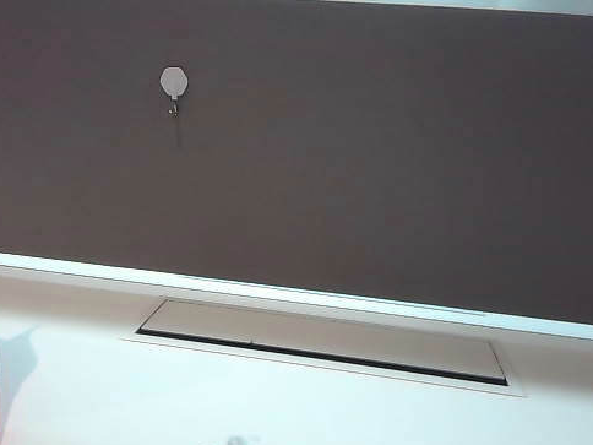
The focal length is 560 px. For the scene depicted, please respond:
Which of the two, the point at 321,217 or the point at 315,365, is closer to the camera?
the point at 315,365

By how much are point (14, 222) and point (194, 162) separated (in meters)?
0.252

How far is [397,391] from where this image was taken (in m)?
0.504

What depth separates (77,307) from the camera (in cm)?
62.0

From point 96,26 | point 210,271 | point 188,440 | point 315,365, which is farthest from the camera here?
point 210,271

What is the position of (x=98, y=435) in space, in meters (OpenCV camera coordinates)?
(-0.148, 0.160, 0.408)

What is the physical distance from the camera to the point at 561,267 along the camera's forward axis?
628 mm

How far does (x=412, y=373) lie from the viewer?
0.537 m

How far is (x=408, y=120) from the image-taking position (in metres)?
0.604

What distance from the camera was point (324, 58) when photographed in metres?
0.597

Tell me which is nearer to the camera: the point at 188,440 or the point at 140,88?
the point at 188,440

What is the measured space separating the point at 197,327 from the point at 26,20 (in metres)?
0.393

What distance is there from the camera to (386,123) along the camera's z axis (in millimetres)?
607

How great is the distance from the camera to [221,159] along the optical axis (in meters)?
0.640

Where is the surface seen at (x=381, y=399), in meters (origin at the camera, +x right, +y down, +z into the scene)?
(0.075, 0.156, 0.491)

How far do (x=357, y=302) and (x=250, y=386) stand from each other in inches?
8.56

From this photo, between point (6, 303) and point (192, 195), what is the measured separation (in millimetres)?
240

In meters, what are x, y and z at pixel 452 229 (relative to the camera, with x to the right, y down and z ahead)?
(0.174, 0.008, 0.630)

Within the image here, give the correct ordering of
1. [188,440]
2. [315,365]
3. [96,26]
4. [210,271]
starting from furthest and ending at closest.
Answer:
[210,271] > [96,26] > [315,365] > [188,440]

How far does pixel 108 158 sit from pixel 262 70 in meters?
0.211

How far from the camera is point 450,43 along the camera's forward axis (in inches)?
22.79

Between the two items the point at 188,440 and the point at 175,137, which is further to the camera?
the point at 175,137

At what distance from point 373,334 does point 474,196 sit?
0.186 m
